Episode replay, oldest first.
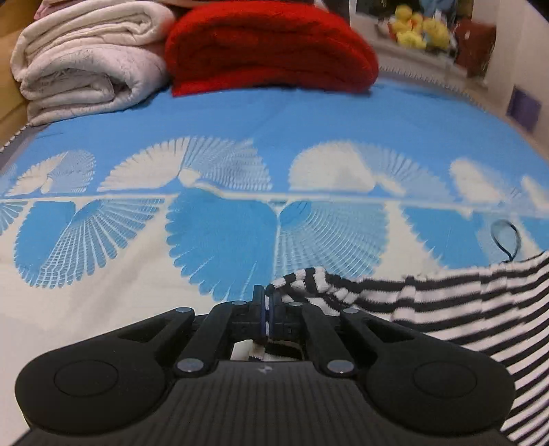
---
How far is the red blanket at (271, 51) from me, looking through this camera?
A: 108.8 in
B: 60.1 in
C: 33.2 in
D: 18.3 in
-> D
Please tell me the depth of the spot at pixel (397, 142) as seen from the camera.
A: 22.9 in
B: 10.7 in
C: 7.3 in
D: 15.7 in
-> D
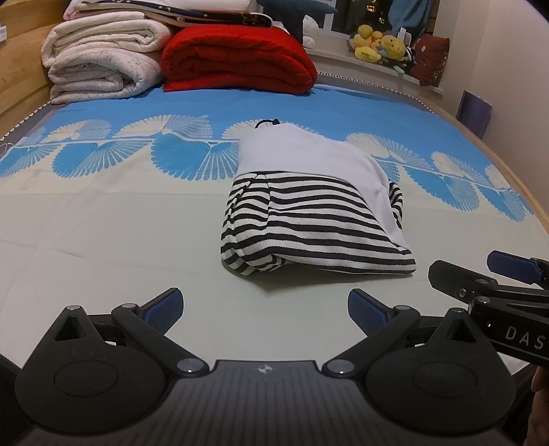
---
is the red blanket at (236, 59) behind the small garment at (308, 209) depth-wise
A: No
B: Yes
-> B
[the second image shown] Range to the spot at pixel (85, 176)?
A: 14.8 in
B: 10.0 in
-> A
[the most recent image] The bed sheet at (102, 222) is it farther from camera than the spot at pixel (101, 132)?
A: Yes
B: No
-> B
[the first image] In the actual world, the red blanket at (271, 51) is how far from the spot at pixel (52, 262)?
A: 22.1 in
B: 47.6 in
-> A
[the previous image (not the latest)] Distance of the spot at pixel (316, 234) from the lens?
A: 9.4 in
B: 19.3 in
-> A
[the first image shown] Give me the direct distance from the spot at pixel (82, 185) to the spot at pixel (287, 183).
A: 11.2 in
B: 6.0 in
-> A
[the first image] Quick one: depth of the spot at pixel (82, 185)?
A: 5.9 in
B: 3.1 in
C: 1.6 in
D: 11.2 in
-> D
